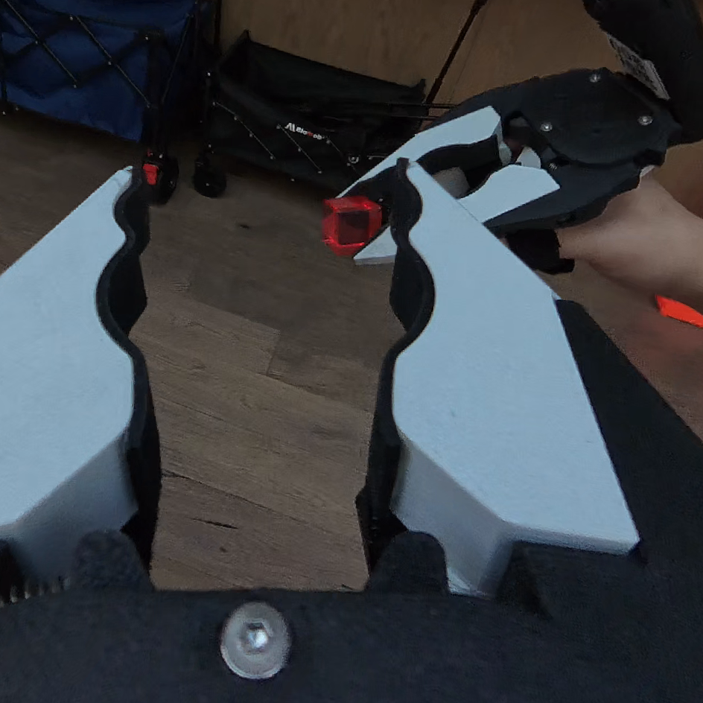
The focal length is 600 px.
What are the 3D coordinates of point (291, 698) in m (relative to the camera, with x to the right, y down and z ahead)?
(-0.006, 0.026, 0.054)

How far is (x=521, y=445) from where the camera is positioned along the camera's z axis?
0.254 feet

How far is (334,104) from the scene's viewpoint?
73.42 inches

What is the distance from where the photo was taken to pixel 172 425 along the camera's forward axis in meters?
1.426

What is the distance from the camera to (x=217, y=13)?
1.855 meters

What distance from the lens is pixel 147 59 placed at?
154.0cm

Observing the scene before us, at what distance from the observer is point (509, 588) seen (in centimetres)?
7.2

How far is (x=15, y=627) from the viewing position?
0.054 meters

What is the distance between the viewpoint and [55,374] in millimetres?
78

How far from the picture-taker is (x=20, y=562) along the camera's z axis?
2.58 inches

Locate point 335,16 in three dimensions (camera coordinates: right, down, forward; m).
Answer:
(-0.063, -1.163, 1.884)
